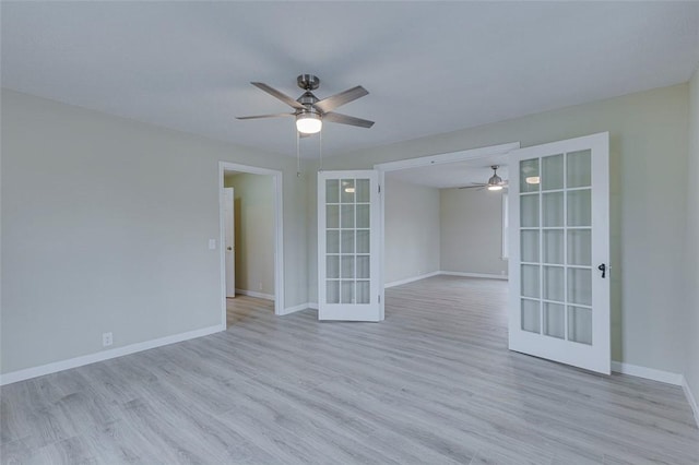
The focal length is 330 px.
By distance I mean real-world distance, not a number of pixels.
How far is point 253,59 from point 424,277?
753 cm

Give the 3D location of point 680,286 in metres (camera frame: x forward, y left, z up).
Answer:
(2.72, -2.77, -0.45)

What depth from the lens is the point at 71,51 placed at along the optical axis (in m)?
2.22

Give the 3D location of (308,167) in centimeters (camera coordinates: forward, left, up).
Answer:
(557, 70, 111)

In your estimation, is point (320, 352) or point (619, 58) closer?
point (619, 58)

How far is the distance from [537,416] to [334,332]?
2.48 m

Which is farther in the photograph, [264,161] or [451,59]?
[264,161]

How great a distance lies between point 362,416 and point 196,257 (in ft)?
9.44

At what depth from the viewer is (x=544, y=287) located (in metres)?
3.32

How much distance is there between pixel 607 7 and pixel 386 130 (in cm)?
243

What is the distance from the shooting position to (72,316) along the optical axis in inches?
123

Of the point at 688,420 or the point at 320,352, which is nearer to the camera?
the point at 688,420

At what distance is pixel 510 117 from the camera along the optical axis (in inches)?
140

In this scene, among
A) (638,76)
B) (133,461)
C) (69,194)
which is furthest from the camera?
(69,194)

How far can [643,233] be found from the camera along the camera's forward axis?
289 cm

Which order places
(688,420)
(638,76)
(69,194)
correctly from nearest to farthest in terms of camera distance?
(688,420) < (638,76) < (69,194)

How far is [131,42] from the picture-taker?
2.12m

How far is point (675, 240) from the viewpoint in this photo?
2756 millimetres

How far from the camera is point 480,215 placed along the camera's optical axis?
9016mm

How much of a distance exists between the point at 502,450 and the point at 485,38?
256 centimetres

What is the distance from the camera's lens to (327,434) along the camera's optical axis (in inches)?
82.9

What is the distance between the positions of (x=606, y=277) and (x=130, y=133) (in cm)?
489

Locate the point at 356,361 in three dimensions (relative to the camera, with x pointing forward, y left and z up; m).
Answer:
(3.27, -0.07, -1.30)
